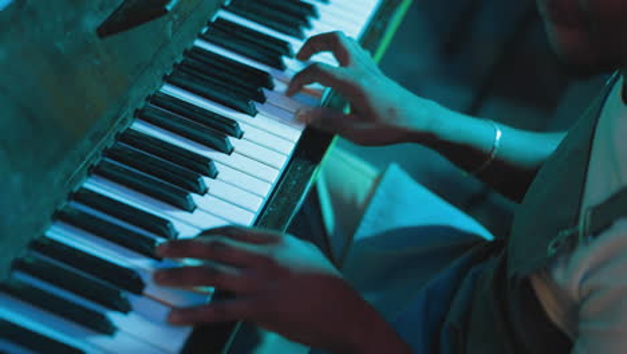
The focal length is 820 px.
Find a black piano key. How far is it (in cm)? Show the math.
Position in the image: (74, 283)
Edge pixels: (15, 260), (130, 306)
Size in pixels = √((130 - 15)² + (306 - 260)²) = 124 px
Actual size ≈ 9.6 cm
Distance from the camera = focal length × actual size / size in pixels = 820 × 9.6 / 124 = 63.5 cm
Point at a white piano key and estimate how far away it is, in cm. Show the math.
Position in the image: (127, 263)
Edge pixels: (52, 224), (202, 303)
Size in pixels = √((202 - 52)² + (303 - 224)²) = 170 px
Actual size ≈ 13.5 cm
Distance from the camera = focal length × actual size / size in pixels = 820 × 13.5 / 170 = 65.1 cm
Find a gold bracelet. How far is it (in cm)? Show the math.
Position in the image: (493, 149)
Edge pixels: (476, 174), (499, 126)
Size in pixels = √((499 - 476)² + (174 - 126)²) = 53 px
Actual size ≈ 5.5 cm
Distance from the camera = focal length × actual size / size in pixels = 820 × 5.5 / 53 = 85.1 cm
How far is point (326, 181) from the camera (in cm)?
89.1
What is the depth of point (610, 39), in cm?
62.8
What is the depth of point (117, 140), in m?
0.698
